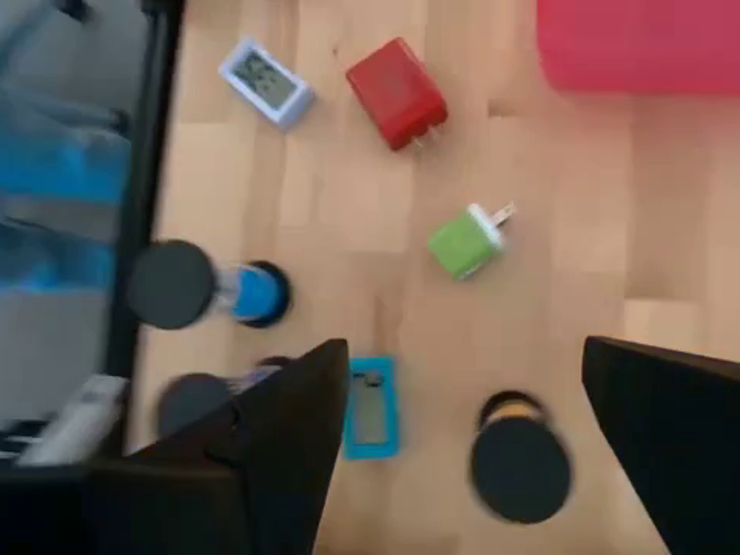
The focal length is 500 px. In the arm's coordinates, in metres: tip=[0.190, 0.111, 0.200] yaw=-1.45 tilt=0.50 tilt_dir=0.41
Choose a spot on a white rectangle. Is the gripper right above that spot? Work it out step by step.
White rectangle: at (267, 80)
Going straight down, the gripper lands at: (494, 345)
Error right in the picture: about -0.153 m
Error up in the picture: about 0.181 m
Picture right, in the arm's axes = (cos(yaw), sin(yaw)) = (cos(-1.45), sin(-1.45)) = (0.121, -0.993)
Picture up, in the arm's axes = (-sin(yaw), cos(yaw)) = (0.993, 0.121)
Move = error right * picture right + error up * picture up = -0.153 * (0.121, -0.993) + 0.181 * (0.993, 0.121) = (0.161, 0.174) m
Goal = tip + move = (0.190, 0.111) + (0.161, 0.174) = (0.351, 0.285) m
Distance to move = sqrt(0.161^2 + 0.174^2) = 0.237 m
Lined up (within 0.02 m)? 0.237 >= 0.02, so no
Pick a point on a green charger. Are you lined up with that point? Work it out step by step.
Green charger: at (464, 244)
Going straight down, the gripper lands at: (494, 345)
Error right in the picture: about -0.017 m
Error up in the picture: about 0.060 m
Picture right, in the arm's axes = (cos(yaw), sin(yaw)) = (cos(-1.45), sin(-1.45)) = (0.121, -0.993)
Picture up, in the arm's axes = (-sin(yaw), cos(yaw)) = (0.993, 0.121)
Move = error right * picture right + error up * picture up = -0.017 * (0.121, -0.993) + 0.060 * (0.993, 0.121) = (0.058, 0.024) m
Goal = tip + move = (0.190, 0.111) + (0.058, 0.024) = (0.248, 0.135) m
Distance to move = sqrt(0.058^2 + 0.024^2) = 0.063 m
Lined up (within 0.02 m)? 0.063 >= 0.02, so no
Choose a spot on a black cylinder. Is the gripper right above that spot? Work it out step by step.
Black cylinder: at (520, 461)
Going straight down, the gripper lands at: (494, 345)
Error right in the picture: about 0.012 m
Error up in the picture: about -0.047 m
Picture right, in the arm's axes = (cos(yaw), sin(yaw)) = (cos(-1.45), sin(-1.45)) = (0.121, -0.993)
Picture up, in the arm's axes = (-sin(yaw), cos(yaw)) = (0.993, 0.121)
Move = error right * picture right + error up * picture up = 0.012 * (0.121, -0.993) + (-0.047) * (0.993, 0.121) = (-0.045, -0.018) m
Goal = tip + move = (0.190, 0.111) + (-0.045, -0.018) = (0.145, 0.093) m
Distance to move = sqrt((-0.045)^2 + (-0.018)^2) = 0.048 m
Lined up (within 0.02 m)? 0.048 >= 0.02, so no
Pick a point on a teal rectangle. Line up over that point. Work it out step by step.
Teal rectangle: at (369, 409)
Going straight down, the gripper lands at: (494, 345)
Error right in the picture: about -0.078 m
Error up in the picture: about -0.040 m
Picture right, in the arm's axes = (cos(yaw), sin(yaw)) = (cos(-1.45), sin(-1.45)) = (0.121, -0.993)
Picture up, in the arm's axes = (-sin(yaw), cos(yaw)) = (0.993, 0.121)
Move = error right * picture right + error up * picture up = -0.078 * (0.121, -0.993) + (-0.040) * (0.993, 0.121) = (-0.049, 0.073) m
Goal = tip + move = (0.190, 0.111) + (-0.049, 0.073) = (0.141, 0.184) m
Distance to move = sqrt((-0.049)^2 + 0.073^2) = 0.088 m
Lined up before the move (within 0.02 m)? 0.088 >= 0.02, so no
